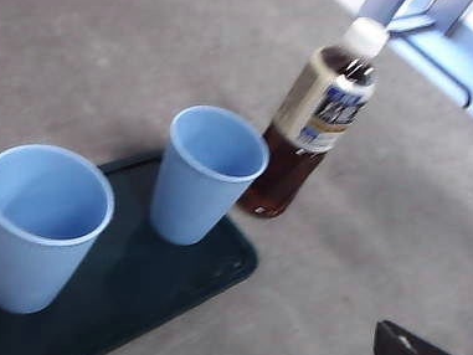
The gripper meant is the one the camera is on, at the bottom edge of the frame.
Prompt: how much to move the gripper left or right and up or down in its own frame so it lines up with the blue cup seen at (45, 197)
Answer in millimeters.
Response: 91 left, 66 down

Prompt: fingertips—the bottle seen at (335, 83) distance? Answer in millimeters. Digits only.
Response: 380

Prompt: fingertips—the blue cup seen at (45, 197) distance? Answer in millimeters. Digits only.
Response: 301

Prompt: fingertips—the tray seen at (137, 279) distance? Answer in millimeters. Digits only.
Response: 353

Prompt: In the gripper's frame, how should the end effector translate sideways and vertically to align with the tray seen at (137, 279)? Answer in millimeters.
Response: 28 left, 153 down

